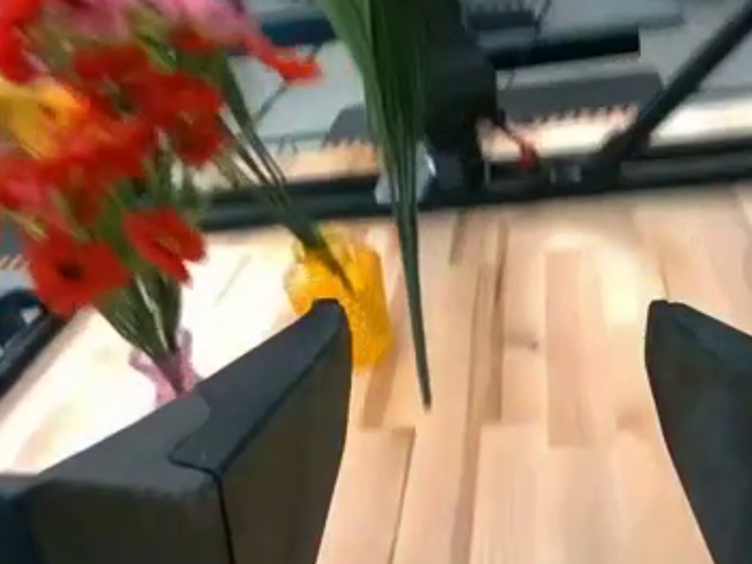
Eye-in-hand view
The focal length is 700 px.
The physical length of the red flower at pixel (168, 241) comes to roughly 0.030 metres.
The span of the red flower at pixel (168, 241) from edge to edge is 0.021 metres.
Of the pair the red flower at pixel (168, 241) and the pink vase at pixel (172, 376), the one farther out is the pink vase.
